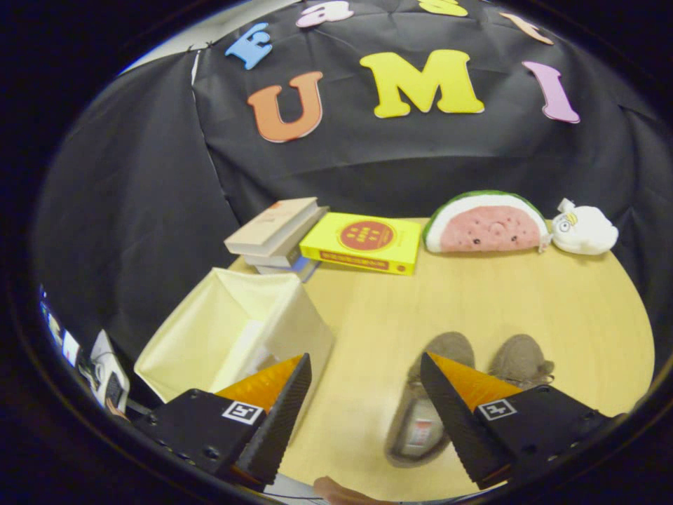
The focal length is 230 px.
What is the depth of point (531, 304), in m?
0.344
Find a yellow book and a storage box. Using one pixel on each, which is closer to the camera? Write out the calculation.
Yellow book: at (369, 243), depth ≈ 51.7 cm
Storage box: at (244, 323), depth ≈ 37.0 cm
Compare the depths: 37.0 < 51.7
Answer: storage box
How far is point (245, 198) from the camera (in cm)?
87.9
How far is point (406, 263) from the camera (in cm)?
46.8
